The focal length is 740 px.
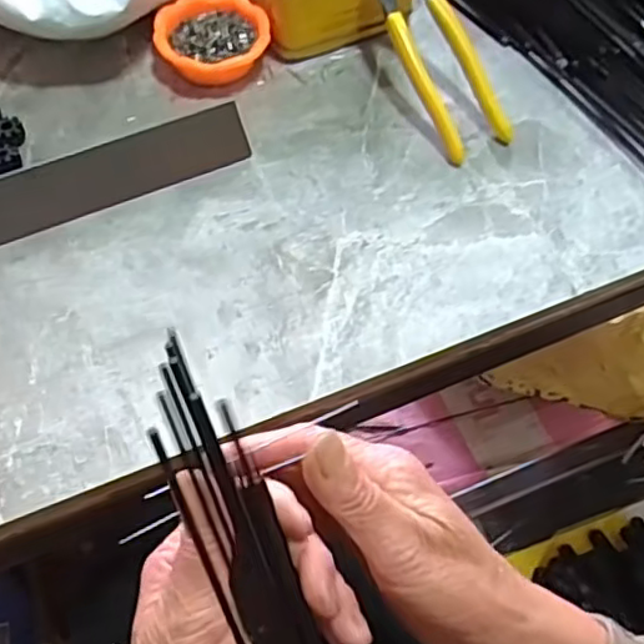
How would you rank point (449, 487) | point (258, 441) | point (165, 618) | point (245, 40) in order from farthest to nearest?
1. point (449, 487)
2. point (245, 40)
3. point (258, 441)
4. point (165, 618)

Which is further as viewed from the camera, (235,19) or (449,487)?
(449,487)

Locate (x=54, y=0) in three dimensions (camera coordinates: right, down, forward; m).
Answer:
(-0.167, -0.200, 0.457)

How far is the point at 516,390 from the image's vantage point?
1247mm

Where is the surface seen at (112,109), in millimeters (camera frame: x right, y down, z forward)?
(-141, -144, 496)

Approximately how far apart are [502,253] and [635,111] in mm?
165

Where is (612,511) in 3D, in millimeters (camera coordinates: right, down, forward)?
(468, 305, 1206)

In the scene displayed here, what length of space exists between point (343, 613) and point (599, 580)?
85.8 cm

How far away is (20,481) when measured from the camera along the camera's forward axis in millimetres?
362

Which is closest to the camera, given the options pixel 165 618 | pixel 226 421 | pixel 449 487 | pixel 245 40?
pixel 165 618

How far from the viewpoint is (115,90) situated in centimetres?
50.4

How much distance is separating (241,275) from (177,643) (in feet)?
0.693

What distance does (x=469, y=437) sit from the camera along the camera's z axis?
49.11 inches

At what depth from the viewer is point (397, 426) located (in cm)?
125.9

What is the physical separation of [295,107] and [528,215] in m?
0.172

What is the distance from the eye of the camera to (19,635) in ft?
2.784

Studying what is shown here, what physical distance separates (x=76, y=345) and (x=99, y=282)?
0.042 m

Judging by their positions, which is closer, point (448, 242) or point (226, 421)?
point (226, 421)

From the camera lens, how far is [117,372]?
39.4 centimetres

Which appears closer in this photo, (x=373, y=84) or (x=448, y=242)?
(x=448, y=242)

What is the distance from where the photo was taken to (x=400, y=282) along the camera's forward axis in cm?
43.7

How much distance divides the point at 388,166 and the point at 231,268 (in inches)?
5.10

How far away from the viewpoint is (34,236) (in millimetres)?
438
